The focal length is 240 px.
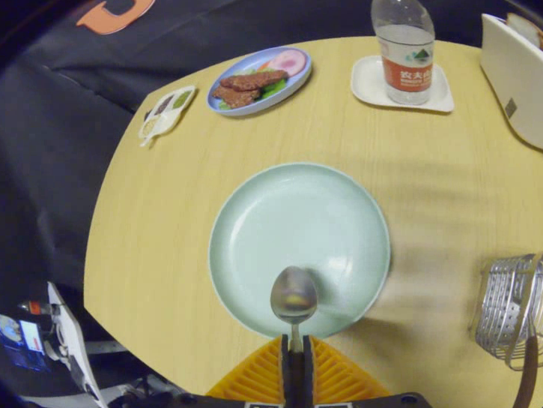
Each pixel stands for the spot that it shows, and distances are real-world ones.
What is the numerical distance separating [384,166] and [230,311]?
0.265m

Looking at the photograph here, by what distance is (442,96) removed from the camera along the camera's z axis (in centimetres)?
24.3

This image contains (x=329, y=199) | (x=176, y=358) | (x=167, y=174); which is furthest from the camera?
(x=167, y=174)

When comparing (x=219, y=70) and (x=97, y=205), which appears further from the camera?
(x=97, y=205)

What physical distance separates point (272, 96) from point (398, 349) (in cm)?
40.9

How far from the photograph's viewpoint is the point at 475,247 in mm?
182

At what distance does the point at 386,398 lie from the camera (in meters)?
0.049

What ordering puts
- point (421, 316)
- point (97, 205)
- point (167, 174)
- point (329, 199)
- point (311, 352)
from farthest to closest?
1. point (97, 205)
2. point (167, 174)
3. point (329, 199)
4. point (421, 316)
5. point (311, 352)

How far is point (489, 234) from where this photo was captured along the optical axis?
17.7cm

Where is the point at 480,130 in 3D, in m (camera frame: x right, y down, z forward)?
(0.266, -0.126, 0.212)

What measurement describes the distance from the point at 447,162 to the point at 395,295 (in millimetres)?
187

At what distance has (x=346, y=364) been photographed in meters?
0.085

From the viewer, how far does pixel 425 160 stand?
238mm

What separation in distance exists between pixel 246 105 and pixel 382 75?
223 mm

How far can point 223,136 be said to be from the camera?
39.4 cm

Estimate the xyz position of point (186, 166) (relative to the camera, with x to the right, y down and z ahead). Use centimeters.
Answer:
(-15.2, -8.0, 41.0)

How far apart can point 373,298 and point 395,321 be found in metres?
0.048

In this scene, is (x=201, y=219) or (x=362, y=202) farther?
(x=201, y=219)

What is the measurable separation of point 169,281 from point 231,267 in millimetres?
134

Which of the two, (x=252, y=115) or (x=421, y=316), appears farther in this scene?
(x=252, y=115)

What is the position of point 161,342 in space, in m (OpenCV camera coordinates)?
(-0.200, 0.258, 0.315)

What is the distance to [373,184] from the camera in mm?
257

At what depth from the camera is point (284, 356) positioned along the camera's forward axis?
0.314 feet
